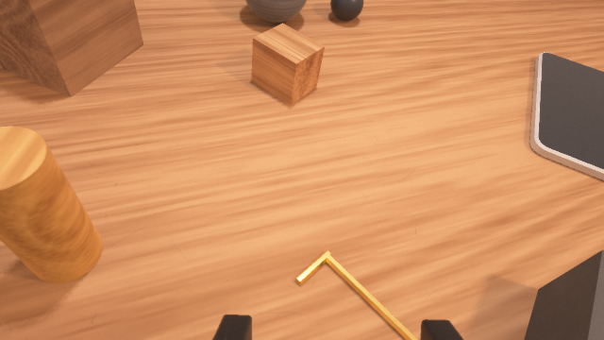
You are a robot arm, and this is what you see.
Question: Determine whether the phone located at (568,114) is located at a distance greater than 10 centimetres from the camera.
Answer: Yes.

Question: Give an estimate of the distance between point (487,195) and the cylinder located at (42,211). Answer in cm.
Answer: 22.8 centimetres.

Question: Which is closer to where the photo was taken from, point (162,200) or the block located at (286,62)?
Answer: Point (162,200).

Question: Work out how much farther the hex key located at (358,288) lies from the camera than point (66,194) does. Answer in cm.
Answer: 3.8 centimetres.

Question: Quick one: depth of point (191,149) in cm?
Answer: 21.9 centimetres.

